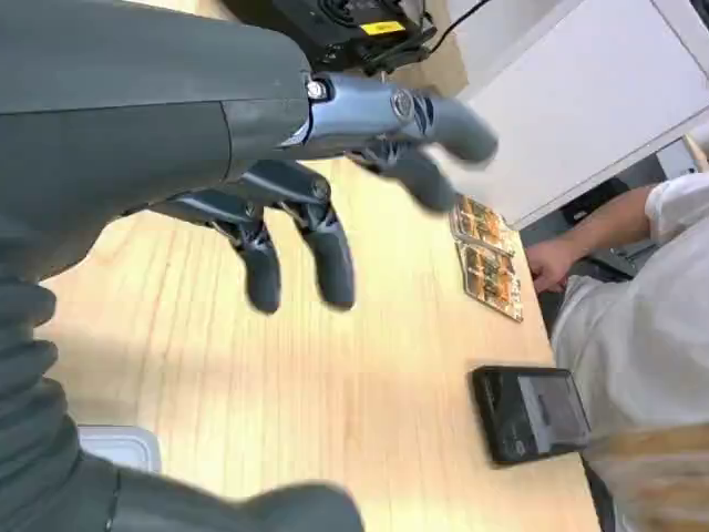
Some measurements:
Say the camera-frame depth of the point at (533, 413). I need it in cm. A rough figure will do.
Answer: approx. 40 centimetres
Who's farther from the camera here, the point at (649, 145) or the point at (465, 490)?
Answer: the point at (649, 145)
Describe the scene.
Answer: A dark grey robotic hand reaches over a light wooden table. Two colorful, card-like items and a black device with a grey panel lie near the table's edge. A person in a light-colored shirt is beside the table, and some black equipment with a cable is at the top.
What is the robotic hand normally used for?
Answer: Grasping and handling objects
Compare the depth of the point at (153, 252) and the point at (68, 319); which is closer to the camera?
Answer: the point at (68, 319)
